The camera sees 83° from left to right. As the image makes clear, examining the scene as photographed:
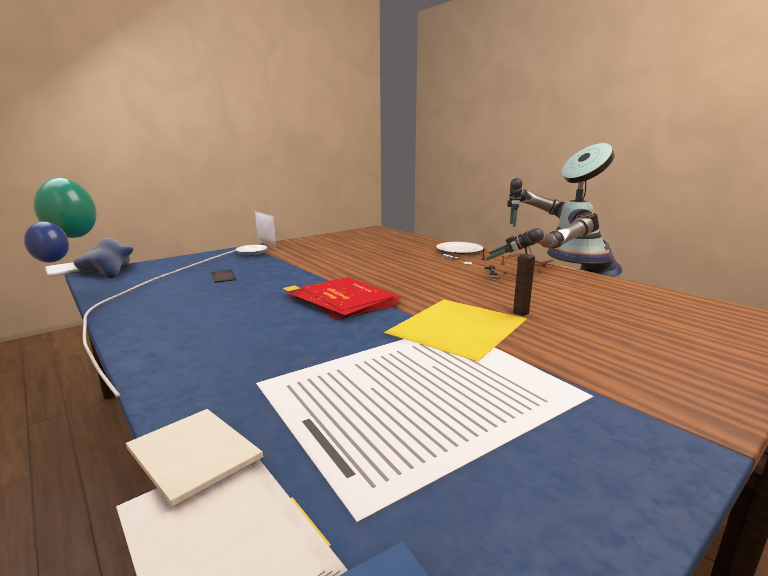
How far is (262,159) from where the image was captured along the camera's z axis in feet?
13.133

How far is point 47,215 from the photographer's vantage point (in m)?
1.778

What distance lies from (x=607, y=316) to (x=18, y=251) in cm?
371.2

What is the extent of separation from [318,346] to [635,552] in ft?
3.166

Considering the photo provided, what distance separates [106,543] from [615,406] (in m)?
1.737

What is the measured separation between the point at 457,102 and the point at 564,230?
2.908 metres

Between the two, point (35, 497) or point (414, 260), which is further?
point (414, 260)

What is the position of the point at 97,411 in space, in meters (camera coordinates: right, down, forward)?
(-1.519, 0.655, 2.302)

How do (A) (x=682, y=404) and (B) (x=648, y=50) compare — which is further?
(B) (x=648, y=50)

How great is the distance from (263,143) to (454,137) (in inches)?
80.25

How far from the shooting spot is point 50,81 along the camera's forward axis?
2.944 metres

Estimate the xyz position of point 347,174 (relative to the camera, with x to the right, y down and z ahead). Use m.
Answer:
(-0.389, -1.209, 4.627)

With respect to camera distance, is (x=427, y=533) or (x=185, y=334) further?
(x=185, y=334)

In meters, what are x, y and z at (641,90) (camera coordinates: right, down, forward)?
(1.938, -1.486, 3.267)

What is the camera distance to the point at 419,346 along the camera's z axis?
54.73 inches

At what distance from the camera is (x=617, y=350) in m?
1.362

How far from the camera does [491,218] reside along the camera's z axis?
14.979ft

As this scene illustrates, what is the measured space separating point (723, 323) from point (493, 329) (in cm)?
83.8

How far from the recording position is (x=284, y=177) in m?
4.182

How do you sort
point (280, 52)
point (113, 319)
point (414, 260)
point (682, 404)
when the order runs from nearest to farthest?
point (682, 404) → point (113, 319) → point (414, 260) → point (280, 52)

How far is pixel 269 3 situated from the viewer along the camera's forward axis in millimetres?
3713

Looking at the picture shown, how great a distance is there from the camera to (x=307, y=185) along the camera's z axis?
435.9 cm

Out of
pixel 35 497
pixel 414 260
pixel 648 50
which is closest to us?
pixel 35 497
